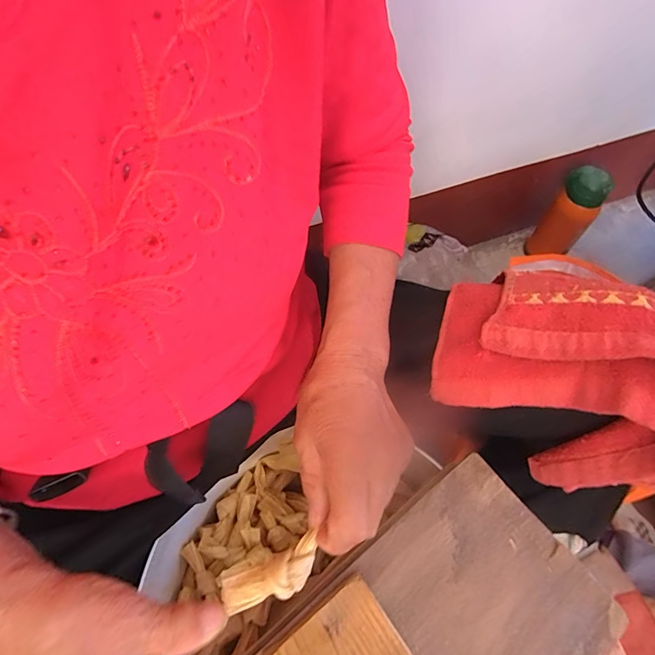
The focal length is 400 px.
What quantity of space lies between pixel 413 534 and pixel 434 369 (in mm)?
136

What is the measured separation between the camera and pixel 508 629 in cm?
30.0

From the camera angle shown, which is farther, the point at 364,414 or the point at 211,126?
the point at 364,414

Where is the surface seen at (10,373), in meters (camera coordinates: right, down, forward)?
(-0.149, 0.022, 0.189)

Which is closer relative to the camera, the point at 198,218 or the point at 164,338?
the point at 198,218

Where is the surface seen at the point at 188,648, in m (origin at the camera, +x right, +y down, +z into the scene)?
(-0.078, 0.179, 0.224)

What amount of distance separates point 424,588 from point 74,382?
290 millimetres

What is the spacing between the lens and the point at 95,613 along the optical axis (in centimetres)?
21.4

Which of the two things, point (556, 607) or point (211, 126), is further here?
point (556, 607)

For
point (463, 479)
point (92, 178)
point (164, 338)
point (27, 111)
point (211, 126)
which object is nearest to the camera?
point (27, 111)

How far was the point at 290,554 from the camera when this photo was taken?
0.857 ft

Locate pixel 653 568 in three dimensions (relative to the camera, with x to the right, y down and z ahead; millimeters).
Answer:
(392, 291, 484)

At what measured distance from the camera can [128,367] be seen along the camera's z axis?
22.9 cm

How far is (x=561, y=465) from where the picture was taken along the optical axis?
0.32 metres

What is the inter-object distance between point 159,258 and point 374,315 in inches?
6.05

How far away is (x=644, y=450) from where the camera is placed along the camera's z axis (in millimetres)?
273

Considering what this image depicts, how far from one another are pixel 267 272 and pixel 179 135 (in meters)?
0.10

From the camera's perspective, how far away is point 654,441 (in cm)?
26.7

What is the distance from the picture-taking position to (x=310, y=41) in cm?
17.4

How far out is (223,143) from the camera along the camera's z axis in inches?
7.23

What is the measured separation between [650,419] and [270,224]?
0.26 m

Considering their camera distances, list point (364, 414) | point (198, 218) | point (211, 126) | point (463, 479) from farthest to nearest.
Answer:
point (463, 479), point (364, 414), point (198, 218), point (211, 126)

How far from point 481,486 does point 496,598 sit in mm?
80
